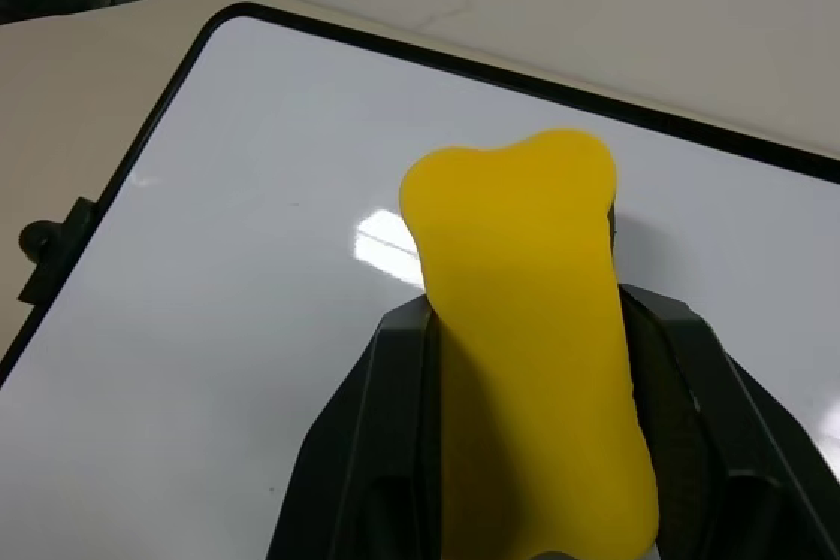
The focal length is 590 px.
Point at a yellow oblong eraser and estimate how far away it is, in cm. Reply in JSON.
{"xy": [546, 462], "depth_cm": 8.4}
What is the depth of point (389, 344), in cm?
8.1
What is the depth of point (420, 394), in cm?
7.1
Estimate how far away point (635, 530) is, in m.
0.08
